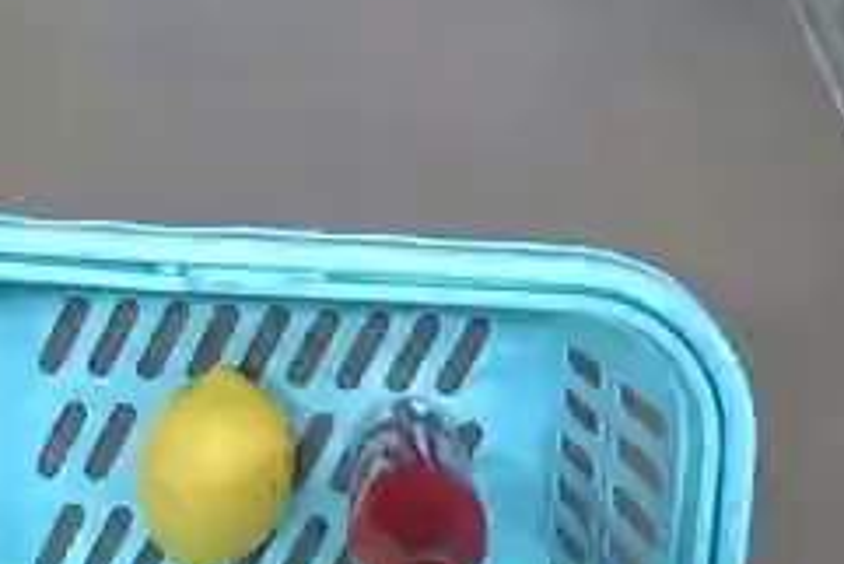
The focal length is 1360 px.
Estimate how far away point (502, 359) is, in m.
0.593
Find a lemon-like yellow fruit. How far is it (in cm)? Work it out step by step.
Pixel: (215, 460)
Edge pixels: (153, 534), (277, 410)
Span in the image = √((277 - 153)² + (534 - 410)²) = 175 px
True span ≈ 7.2 cm
Depth = focal length × true span / span in the image = 1360 × 7.2 / 175 = 56.0 cm
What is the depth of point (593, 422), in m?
0.531
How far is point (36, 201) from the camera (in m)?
0.590
